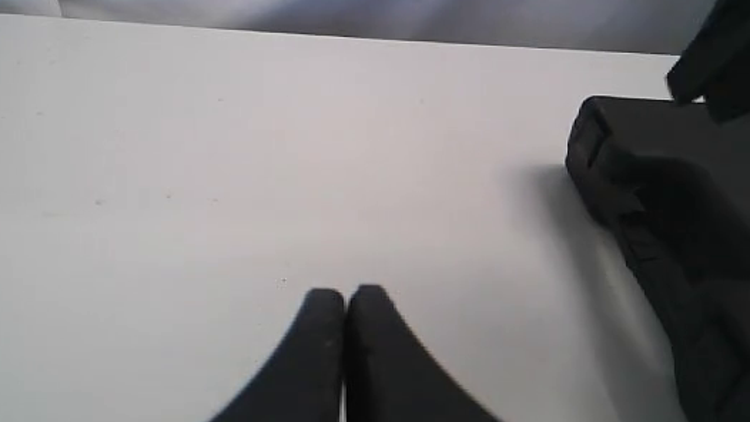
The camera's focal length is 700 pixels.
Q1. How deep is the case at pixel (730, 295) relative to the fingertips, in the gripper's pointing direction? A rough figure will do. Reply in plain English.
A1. The case at pixel (730, 295) lies ahead of the gripper tips, along the gripper axis, by 17 centimetres.

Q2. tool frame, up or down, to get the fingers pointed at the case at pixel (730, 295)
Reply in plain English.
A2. To aim directly at the case at pixel (730, 295), the end effector must shift, in its own frame, down.

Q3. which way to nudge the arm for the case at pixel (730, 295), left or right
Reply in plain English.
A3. The lateral correction needed for the case at pixel (730, 295) is to the right.

